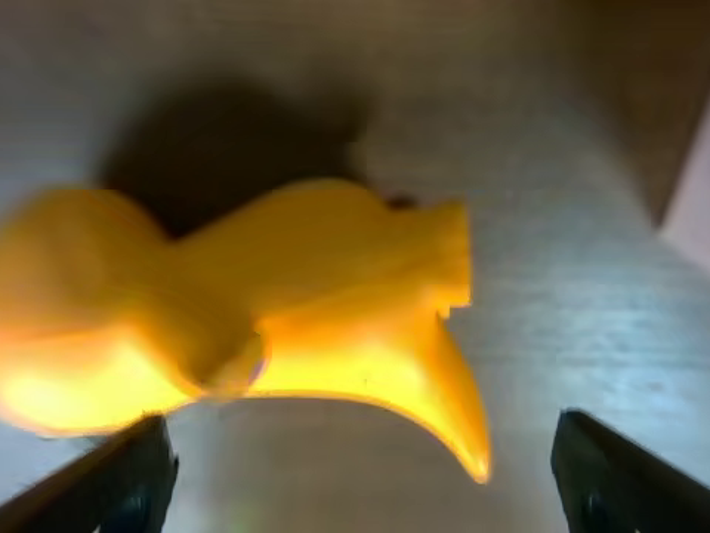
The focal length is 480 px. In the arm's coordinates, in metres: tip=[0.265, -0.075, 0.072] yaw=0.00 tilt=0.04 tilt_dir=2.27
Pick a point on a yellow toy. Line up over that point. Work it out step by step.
Yellow toy: at (116, 323)
Going straight down, the gripper lands at: (368, 366)
Error right in the picture: about -0.059 m
Error up in the picture: about 0.011 m
Picture right, in the arm's axes = (cos(yaw), sin(yaw)) = (cos(0.00), sin(0.00)) = (1.000, 0.000)
Picture up, in the arm's axes = (-sin(yaw), cos(yaw)) = (0.000, 1.000)
Move = error right * picture right + error up * picture up = -0.059 * (1.000, 0.000) + 0.011 * (0.000, 1.000) = (-0.059, 0.011) m
New position = tip + move = (0.265, -0.075) + (-0.059, 0.011) = (0.206, -0.064) m
Length of the move = sqrt((-0.059)^2 + 0.011^2) = 0.060 m
Lined up before the move (within 0.02 m)? 0.060 >= 0.02, so no
